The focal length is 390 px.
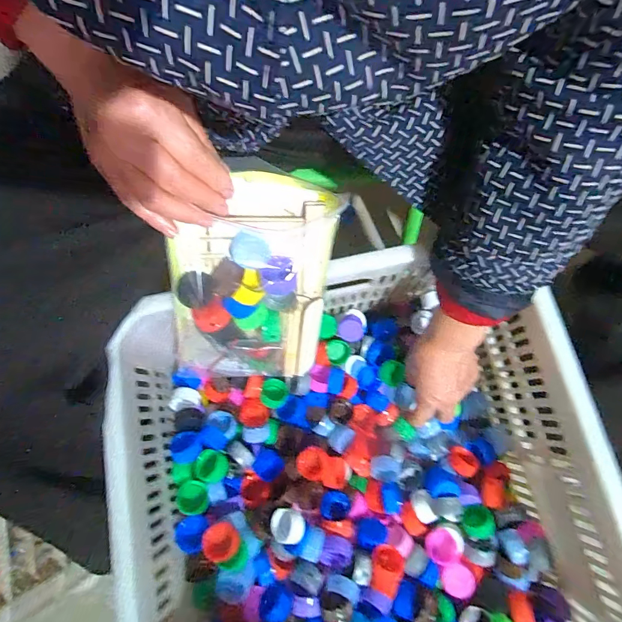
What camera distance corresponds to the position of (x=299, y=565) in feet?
1.358

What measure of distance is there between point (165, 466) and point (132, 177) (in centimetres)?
29.3

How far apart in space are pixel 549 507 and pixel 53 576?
0.591 meters

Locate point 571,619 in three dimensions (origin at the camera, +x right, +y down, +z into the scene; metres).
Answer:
(0.263, 0.311, 0.399)

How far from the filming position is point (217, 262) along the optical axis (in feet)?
1.127

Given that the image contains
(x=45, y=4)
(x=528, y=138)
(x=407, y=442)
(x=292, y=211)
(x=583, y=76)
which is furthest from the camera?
(x=407, y=442)

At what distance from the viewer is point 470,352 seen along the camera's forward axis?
41.8cm

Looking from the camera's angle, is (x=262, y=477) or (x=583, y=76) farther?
(x=262, y=477)

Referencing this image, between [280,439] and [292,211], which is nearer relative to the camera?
[292,211]

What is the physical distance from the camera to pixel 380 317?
529 millimetres

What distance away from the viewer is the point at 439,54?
0.561ft

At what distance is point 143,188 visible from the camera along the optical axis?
26.5cm

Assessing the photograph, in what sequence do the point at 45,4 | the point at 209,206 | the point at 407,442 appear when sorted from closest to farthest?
1. the point at 45,4
2. the point at 209,206
3. the point at 407,442

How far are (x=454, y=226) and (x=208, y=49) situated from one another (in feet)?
0.759

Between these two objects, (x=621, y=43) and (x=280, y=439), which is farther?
(x=280, y=439)

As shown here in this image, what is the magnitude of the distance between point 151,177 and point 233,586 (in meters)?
0.402

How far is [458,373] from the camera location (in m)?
0.423

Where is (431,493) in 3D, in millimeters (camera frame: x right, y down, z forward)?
(138, 208, 451)

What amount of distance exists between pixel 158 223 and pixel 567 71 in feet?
0.885

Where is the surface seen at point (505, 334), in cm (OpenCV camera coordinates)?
(21.5, 2.6, 43.8)

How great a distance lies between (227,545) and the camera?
0.391 metres

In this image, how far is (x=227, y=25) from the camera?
158mm

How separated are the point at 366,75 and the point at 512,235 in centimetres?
16.4
